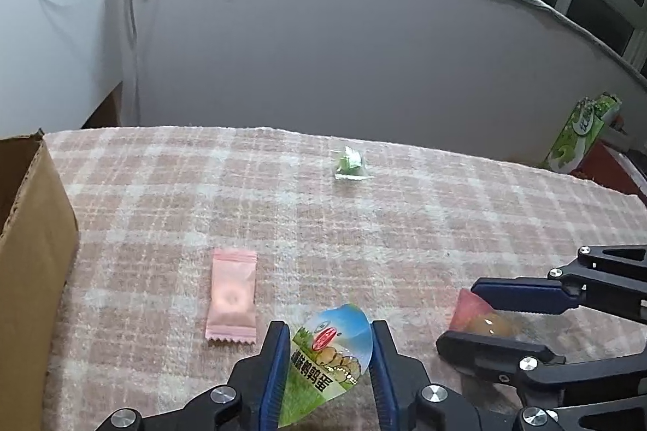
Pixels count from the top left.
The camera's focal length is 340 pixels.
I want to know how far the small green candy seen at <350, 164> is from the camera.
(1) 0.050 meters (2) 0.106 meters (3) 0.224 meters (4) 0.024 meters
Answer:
(3)
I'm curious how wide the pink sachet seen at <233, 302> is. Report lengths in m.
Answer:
0.020 meters
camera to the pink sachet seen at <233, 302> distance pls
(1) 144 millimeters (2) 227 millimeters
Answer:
(1)
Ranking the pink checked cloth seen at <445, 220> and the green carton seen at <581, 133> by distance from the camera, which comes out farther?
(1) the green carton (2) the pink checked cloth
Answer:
(1)
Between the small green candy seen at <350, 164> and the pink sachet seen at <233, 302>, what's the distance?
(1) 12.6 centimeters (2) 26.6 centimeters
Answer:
(1)
